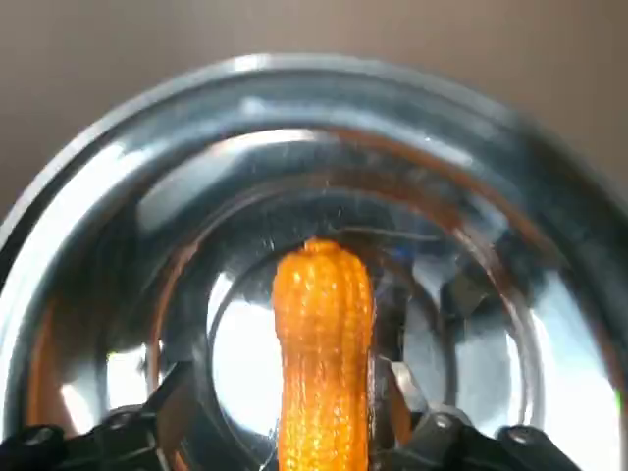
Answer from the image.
Which one is closer to the lens, the corn @ (324, 344) or the surface at (268, 393), in this image?
The corn @ (324, 344).

The surface at (386, 328) and the surface at (132, 52): which of them is farther from the lens?
The surface at (132, 52).

Which sits further from the lens, the surface at (556, 425) or the surface at (496, 99)?
The surface at (496, 99).

Tell me: the surface at (313, 192) or the surface at (601, 69), which is nearer the camera?
The surface at (313, 192).

Taking depth into account, what's the distance between the corn @ (324, 344) and the surface at (132, 52), in inches? Roughly is fine.
About 11 inches.

